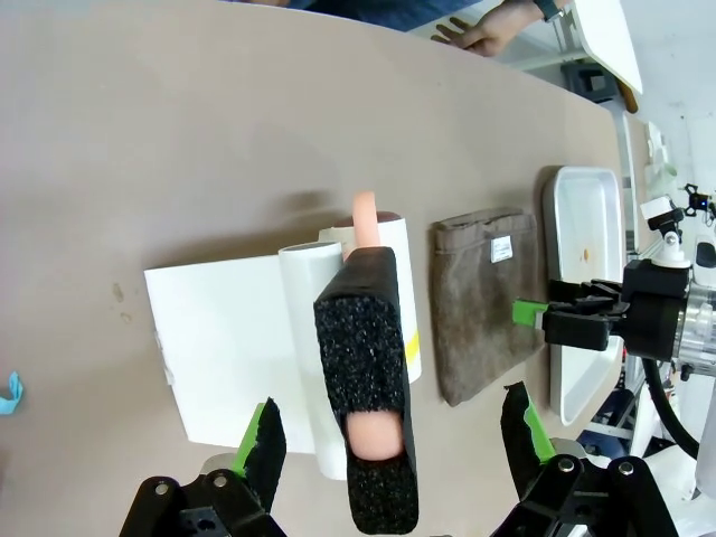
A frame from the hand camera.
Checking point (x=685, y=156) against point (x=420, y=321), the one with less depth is point (x=420, y=321).
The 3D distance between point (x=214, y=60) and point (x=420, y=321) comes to 10 inches.
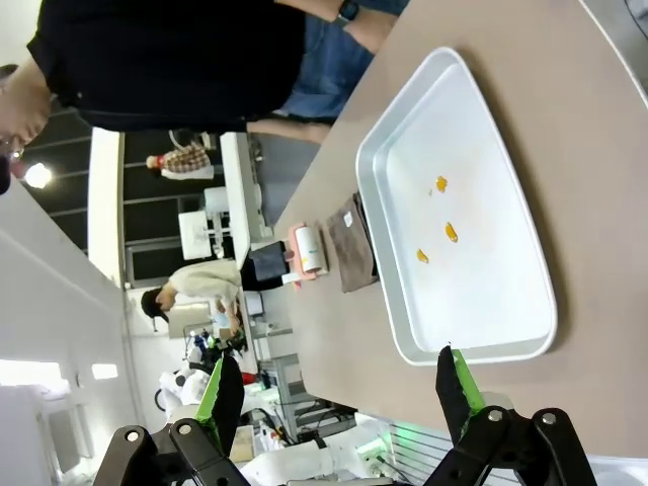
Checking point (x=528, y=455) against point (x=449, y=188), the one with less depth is point (x=528, y=455).
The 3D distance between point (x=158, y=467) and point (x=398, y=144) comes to 20 inches.
